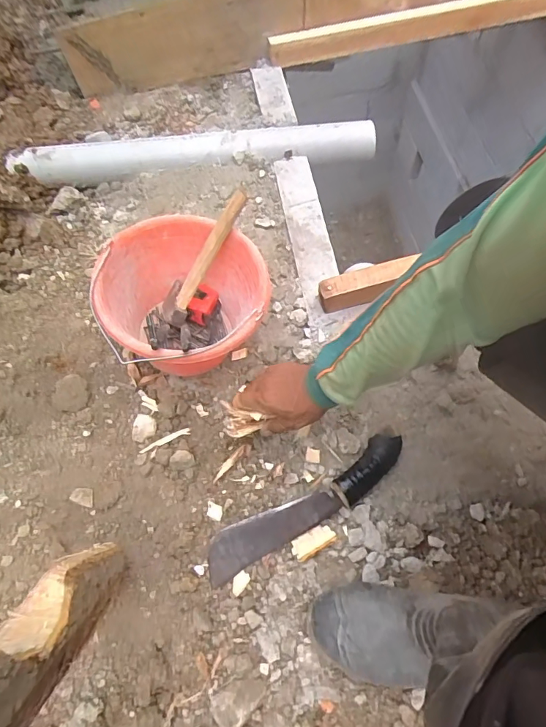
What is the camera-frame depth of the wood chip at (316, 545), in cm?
62.6
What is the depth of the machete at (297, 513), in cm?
62.9
